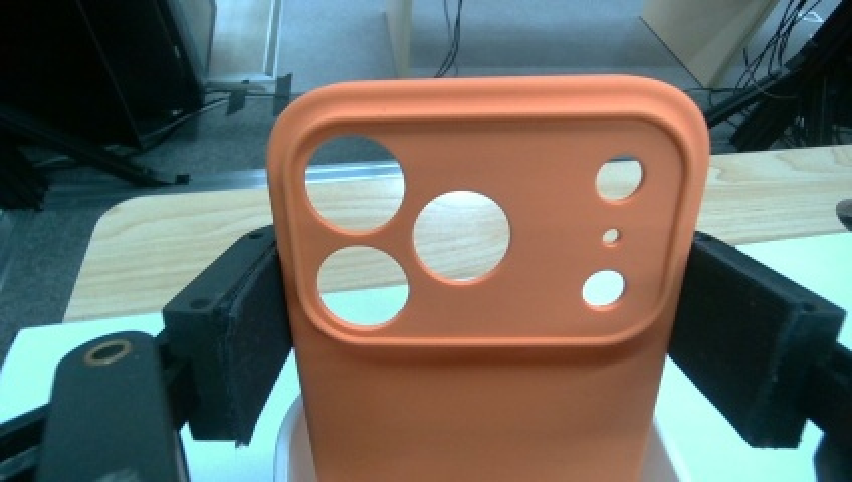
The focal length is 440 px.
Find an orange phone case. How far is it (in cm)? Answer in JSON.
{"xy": [495, 388], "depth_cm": 8.2}
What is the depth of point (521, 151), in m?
0.066
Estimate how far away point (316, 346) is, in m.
0.082
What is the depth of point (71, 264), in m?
0.984
